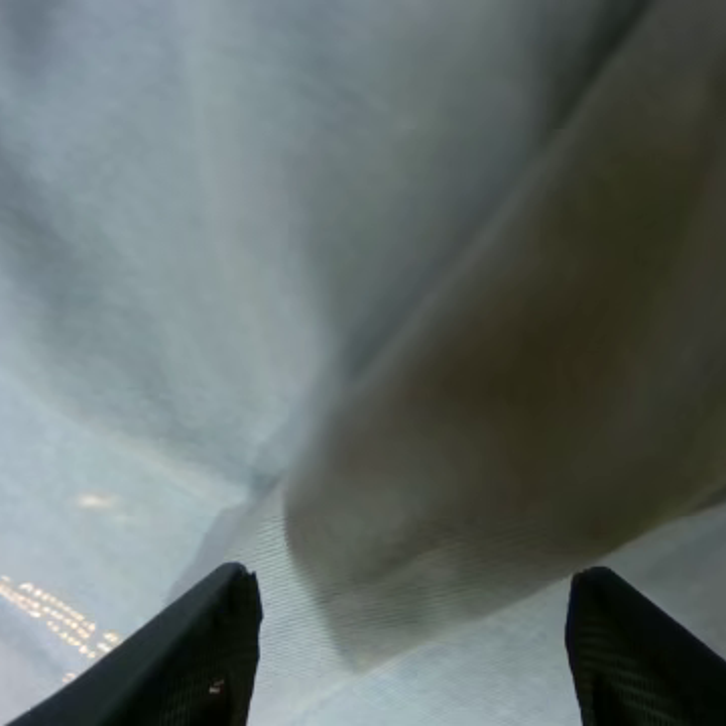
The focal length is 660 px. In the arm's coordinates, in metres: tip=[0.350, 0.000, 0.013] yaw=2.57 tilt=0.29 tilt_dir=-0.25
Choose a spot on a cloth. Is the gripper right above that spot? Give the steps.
Cloth: pixel (351, 293)
Going straight down, the gripper lands at: (446, 502)
Gap right in the image ≈ -0.017 m
Gap up in the image ≈ 0.037 m
Image right, in the arm's axes = (cos(yaw), sin(yaw)) = (cos(2.57), sin(2.57)) = (-0.841, 0.541)
Image up, in the arm's axes = (-sin(yaw), cos(yaw)) = (-0.541, -0.841)
Move = gap right × image right + gap up × image up = -0.017 × (-0.841, 0.541) + 0.037 × (-0.541, -0.841) = (-0.006, -0.040) m
New position = tip + move = (0.350, 0.000) + (-0.006, -0.040) = (0.344, -0.040) m
Length of the move = √((-0.006)² + (-0.040)²) = 0.040 m
Lined up (within 0.02 m)? 0.040 ≥ 0.02, so no
